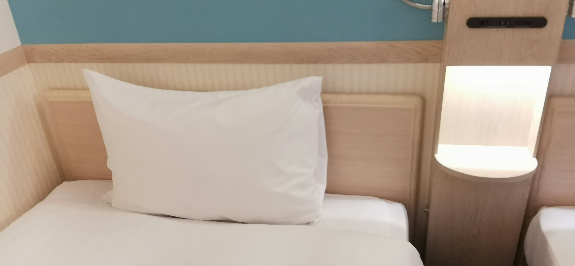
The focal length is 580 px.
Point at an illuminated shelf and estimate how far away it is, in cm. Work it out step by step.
Location: (487, 163)
Edges: (435, 158), (536, 166)
Size in pixels = √((536 − 435)² + (166 − 158)²) = 101 px
Actual size ≈ 28.3 cm
Distance = focal length × actual size ÷ size in pixels = 580 × 28.3 ÷ 101 = 162.5 cm
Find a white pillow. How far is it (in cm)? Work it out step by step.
Location: (215, 151)
Edges: (103, 135), (325, 163)
Size in pixels = √((325 − 103)² + (163 − 135)²) = 224 px
Actual size ≈ 63.5 cm
Distance = focal length × actual size ÷ size in pixels = 580 × 63.5 ÷ 224 = 164.4 cm
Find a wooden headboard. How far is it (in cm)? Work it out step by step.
Location: (349, 133)
Edges: (50, 127), (418, 147)
Size in pixels = √((418 − 50)² + (147 − 127)²) = 369 px
Actual size ≈ 113.7 cm
Distance = focal length × actual size ÷ size in pixels = 580 × 113.7 ÷ 369 = 178.7 cm
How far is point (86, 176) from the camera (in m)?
2.03
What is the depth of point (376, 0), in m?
1.59
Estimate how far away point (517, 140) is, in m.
1.68
